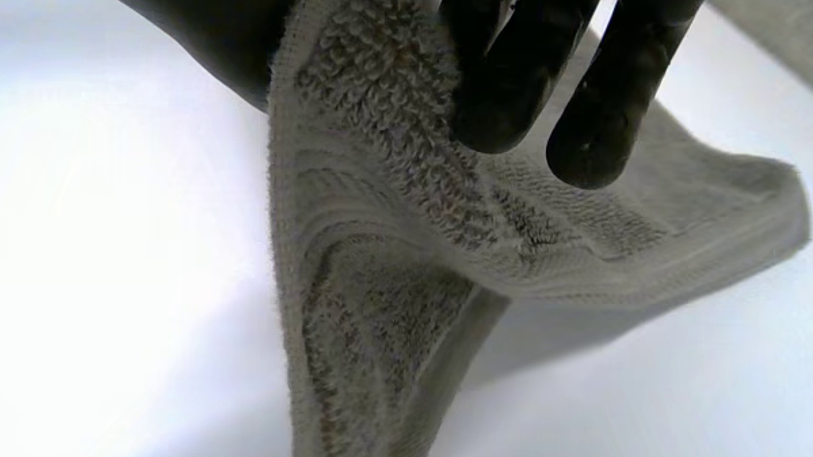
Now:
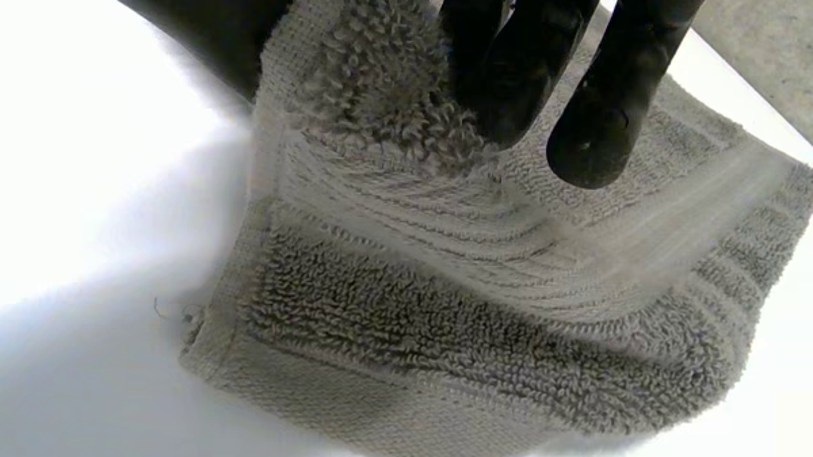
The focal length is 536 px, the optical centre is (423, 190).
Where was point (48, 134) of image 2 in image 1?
[206, 229]
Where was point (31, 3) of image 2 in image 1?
[184, 125]
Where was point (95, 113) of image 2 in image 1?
[235, 207]
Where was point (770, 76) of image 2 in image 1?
out of view
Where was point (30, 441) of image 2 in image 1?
[222, 453]
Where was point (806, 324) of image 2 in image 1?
out of view
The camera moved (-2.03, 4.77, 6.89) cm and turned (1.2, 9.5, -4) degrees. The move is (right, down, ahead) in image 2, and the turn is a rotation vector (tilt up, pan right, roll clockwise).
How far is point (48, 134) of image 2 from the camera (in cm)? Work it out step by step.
Same point in image 1: (206, 229)
Lens distortion: small
With the camera's turn undone = (206, 229) rotated by (-1.2, -9.5, 4) degrees = (91, 224)
Parallax in y = 224 - 134 = 90 px
Pixels from centre = 224 - 190 = 34 px
Depth = (focal length * move down - pixels from centre * move ahead) / parallax = (536 * 4.77 - 34 * 6.89) / 90 = (2556.72 - 234.26) / 90 = 2322.46 / 90 = 25.8 cm
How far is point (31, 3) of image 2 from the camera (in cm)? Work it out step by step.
Same point in image 1: (184, 125)
Lens distortion: small
With the camera's turn undone = (184, 125) rotated by (-1.2, -9.5, 4) degrees = (74, 109)
Parallax in y = 109 - 3 = 106 px
Pixels from centre = 109 - 190 = -81 px
Depth = (focal length * move down - pixels from centre * move ahead) / parallax = (536 * 4.77 - (-81) * 6.89) / 106 = (2556.72 - (-558.09)) / 106 = 3114.81 / 106 = 29.4 cm
